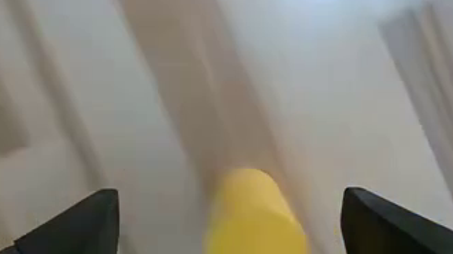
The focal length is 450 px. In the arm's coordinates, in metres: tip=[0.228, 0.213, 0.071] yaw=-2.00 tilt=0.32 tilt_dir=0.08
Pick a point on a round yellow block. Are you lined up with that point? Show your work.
Round yellow block: pixel (256, 236)
Where the gripper would land: (237, 177)
Offset right in the picture ≈ 0.007 m
Offset up in the picture ≈ -0.010 m
Picture right, in the arm's axes = (cos(yaw), sin(yaw)) = (cos(-2.00), sin(-2.00)) = (-0.416, -0.909)
Picture up, in the arm's axes = (-sin(yaw), cos(yaw)) = (0.909, -0.416)
Move = offset right × picture right + offset up × picture up = 0.007 × (-0.416, -0.909) + (-0.010) × (0.909, -0.416) = (-0.012, -0.002) m
Goal = tip + move = (0.228, 0.213) + (-0.012, -0.002) = (0.216, 0.211) m
Length of the move = √((-0.012)² + (-0.002)²) = 0.012 m
Lined up (within 0.02 m)? 0.012 < 0.02, so yes
